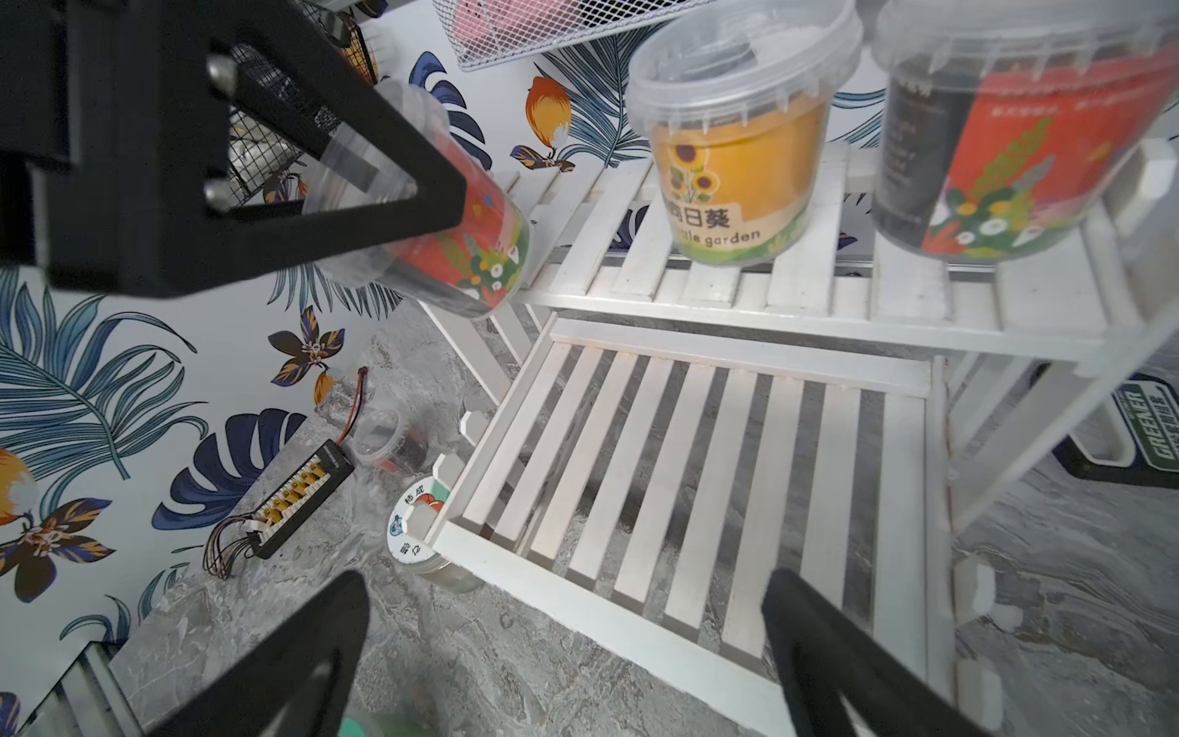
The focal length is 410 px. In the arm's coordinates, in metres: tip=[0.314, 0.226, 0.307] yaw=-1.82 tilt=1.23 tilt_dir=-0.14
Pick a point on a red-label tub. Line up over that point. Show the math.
Red-label tub: at (1020, 141)
Going straight down, the gripper lands at: (695, 719)
Gap right in the picture ≈ 0.125 m
Gap up in the picture ≈ 0.079 m
Picture right, in the arm's axes = (cos(yaw), sin(yaw)) = (cos(-1.82), sin(-1.82)) = (-0.247, -0.969)
Picture up, in the arm's axes = (-sin(yaw), cos(yaw)) = (0.969, -0.247)
Move = gap right × picture right + gap up × picture up = 0.125 × (-0.247, -0.969) + 0.079 × (0.969, -0.247) = (0.046, -0.141) m
Target = tip + move = (0.314, 0.226) + (0.046, -0.141) = (0.360, 0.085) m
Distance to move = √(0.046² + (-0.141)²) = 0.148 m
Lined up before moving (within 0.02 m)? 0.148 ≥ 0.02, so no
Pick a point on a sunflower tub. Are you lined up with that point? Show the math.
Sunflower tub: at (727, 171)
Going straight down, the gripper lands at: (695, 719)
Gap right in the picture ≈ 0.060 m
Gap up in the picture ≈ 0.104 m
Picture right, in the arm's axes = (cos(yaw), sin(yaw)) = (cos(-1.82), sin(-1.82)) = (-0.247, -0.969)
Picture up, in the arm's axes = (-sin(yaw), cos(yaw)) = (0.969, -0.247)
Move = gap right × picture right + gap up × picture up = 0.060 × (-0.247, -0.969) + 0.104 × (0.969, -0.247) = (0.086, -0.084) m
Target = tip + move = (0.314, 0.226) + (0.086, -0.084) = (0.400, 0.142) m
Distance to move = √(0.086² + (-0.084)²) = 0.120 m
Lined up (within 0.02 m)? 0.120 ≥ 0.02, so no
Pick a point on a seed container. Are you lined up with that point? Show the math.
Seed container: at (460, 249)
Going straight down, the gripper lands at: (695, 719)
Gap right in the picture ≈ -0.039 m
Gap up in the picture ≈ 0.113 m
Picture right, in the arm's axes = (cos(yaw), sin(yaw)) = (cos(-1.82), sin(-1.82)) = (-0.247, -0.969)
Picture up, in the arm's axes = (-sin(yaw), cos(yaw)) = (0.969, -0.247)
Move = gap right × picture right + gap up × picture up = -0.039 × (-0.247, -0.969) + 0.113 × (0.969, -0.247) = (0.119, 0.010) m
Target = tip + move = (0.314, 0.226) + (0.119, 0.010) = (0.433, 0.236) m
Distance to move = √(0.119² + 0.010²) = 0.119 m
Lined up (within 0.02 m)? 0.119 ≥ 0.02, so no
